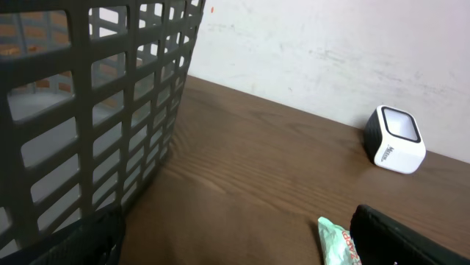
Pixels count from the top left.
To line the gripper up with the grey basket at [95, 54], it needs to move 6.2 centimeters left.
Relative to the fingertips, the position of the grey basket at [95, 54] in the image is higher.
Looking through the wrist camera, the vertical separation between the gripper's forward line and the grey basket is 5.7 centimeters up.
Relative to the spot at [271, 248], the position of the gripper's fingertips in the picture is higher.
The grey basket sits 10.5 centimeters from the camera.
